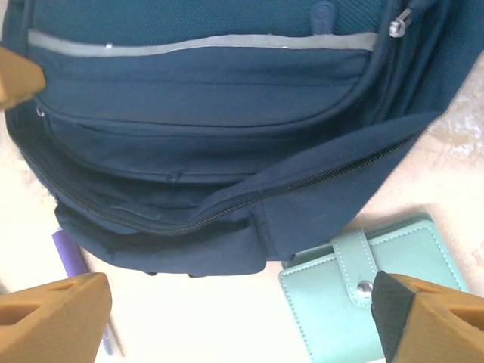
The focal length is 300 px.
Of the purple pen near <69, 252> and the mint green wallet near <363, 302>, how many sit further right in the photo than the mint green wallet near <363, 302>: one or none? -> none
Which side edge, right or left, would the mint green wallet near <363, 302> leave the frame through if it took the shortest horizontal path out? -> right
